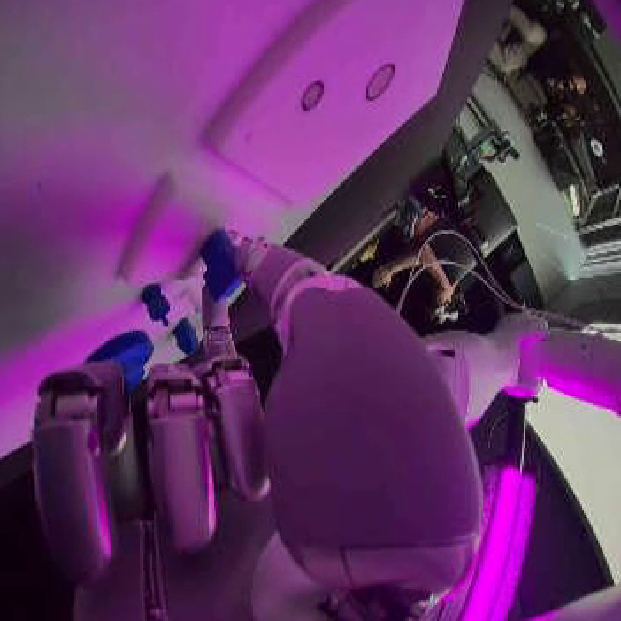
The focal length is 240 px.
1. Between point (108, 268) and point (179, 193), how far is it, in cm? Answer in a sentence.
The distance separating point (179, 193) and point (108, 268) is roughly 4.3 centimetres.
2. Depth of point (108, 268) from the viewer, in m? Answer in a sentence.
From the lens, point (108, 268) is about 0.083 metres away.
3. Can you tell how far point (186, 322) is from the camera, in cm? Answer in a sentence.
Looking through the camera, point (186, 322) is about 20.0 centimetres away.
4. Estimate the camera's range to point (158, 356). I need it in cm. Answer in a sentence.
The depth of point (158, 356) is 21.7 centimetres.
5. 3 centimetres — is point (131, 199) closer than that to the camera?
No.
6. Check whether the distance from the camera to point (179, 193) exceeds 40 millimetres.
Yes.
